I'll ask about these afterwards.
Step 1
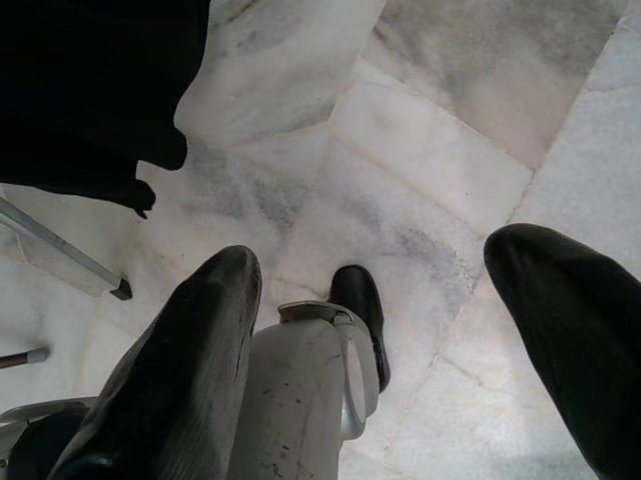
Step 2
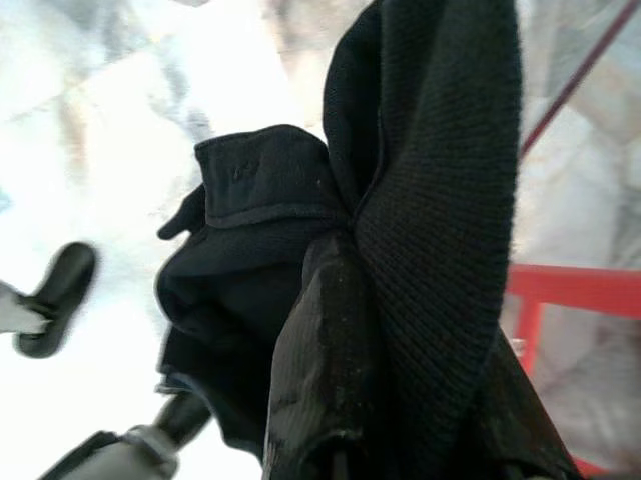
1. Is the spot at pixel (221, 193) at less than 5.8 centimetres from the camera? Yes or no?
no
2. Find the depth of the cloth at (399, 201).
7.1 centimetres
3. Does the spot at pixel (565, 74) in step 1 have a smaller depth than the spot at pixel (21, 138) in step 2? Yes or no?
yes
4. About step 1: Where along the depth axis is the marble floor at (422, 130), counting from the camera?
61.7 centimetres
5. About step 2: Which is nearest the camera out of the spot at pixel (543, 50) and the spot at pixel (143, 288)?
the spot at pixel (143, 288)
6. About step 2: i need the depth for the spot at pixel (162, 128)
73.7 centimetres
